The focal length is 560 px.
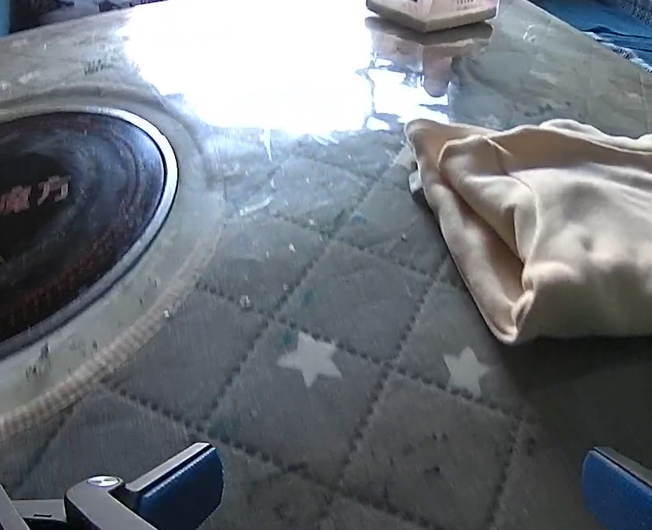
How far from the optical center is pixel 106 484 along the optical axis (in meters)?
0.095

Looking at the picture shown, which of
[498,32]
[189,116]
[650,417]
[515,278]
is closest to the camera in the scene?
[650,417]

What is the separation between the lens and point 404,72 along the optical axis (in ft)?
1.375

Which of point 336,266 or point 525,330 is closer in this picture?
point 525,330

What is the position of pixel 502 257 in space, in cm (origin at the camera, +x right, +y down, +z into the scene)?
(7.8, -0.4, 24.1)

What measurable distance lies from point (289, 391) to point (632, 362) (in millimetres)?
145

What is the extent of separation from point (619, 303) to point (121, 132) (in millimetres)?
304

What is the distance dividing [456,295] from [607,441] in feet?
0.296

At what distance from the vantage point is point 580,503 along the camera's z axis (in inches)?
6.57

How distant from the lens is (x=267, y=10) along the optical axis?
52.4 cm

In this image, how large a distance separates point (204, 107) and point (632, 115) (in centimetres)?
33.9

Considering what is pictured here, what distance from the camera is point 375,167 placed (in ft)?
1.023

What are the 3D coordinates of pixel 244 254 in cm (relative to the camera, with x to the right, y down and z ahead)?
(-3.7, -0.5, 25.2)

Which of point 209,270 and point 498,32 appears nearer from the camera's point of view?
point 209,270

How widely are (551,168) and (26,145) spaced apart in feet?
1.077

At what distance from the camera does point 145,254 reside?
25.4 cm

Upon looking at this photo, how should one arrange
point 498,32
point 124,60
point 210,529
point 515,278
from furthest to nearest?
point 498,32, point 124,60, point 515,278, point 210,529

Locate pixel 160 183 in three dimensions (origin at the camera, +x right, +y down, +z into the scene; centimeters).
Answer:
(-9.2, -4.5, 29.9)

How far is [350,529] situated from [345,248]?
13.3 cm

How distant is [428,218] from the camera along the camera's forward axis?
0.914ft

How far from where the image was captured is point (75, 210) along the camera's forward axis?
0.283m

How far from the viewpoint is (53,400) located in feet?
0.629

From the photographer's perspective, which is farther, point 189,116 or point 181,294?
point 189,116
